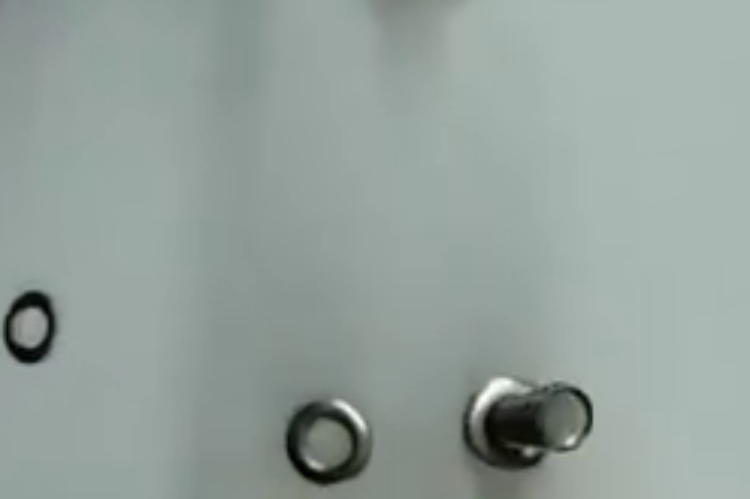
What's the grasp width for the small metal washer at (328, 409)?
1.9 cm.
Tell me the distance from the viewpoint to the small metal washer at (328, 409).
14.2 cm.
